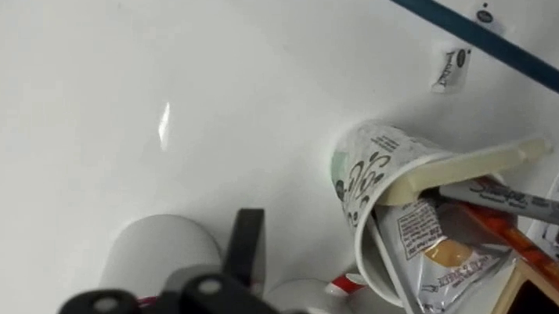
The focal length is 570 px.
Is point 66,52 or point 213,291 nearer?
point 213,291

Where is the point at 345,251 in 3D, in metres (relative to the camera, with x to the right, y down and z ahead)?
(0.049, 0.069, 0.415)

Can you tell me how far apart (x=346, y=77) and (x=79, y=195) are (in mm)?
184

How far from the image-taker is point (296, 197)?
39.4 centimetres

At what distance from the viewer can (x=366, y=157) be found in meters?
0.323

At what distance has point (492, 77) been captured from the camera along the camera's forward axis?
1.274ft

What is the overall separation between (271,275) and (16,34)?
0.223 meters

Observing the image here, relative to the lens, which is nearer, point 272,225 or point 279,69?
point 279,69

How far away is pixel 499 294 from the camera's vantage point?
464mm

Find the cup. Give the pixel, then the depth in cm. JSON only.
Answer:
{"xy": [365, 178], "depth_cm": 30.3}

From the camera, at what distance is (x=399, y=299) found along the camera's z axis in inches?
12.07

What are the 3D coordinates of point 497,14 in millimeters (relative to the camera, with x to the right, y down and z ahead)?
(144, -94, 375)

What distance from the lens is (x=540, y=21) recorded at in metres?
0.381

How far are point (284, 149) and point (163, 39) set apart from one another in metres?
0.103

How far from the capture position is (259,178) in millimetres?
384

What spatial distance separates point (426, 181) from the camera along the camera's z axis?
268 millimetres

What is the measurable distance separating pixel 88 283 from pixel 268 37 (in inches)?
7.90
